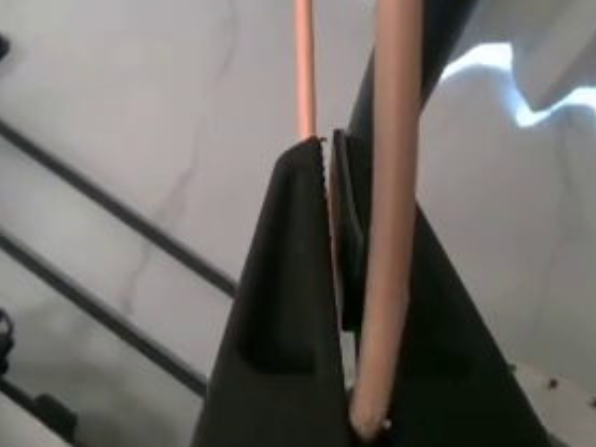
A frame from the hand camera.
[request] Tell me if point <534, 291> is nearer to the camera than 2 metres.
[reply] Yes
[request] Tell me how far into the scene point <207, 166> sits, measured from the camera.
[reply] ~1.133 metres
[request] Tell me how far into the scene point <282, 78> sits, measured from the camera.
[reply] ~1.182 metres
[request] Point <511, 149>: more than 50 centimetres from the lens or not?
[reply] Yes
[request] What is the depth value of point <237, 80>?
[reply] ~1.179 metres
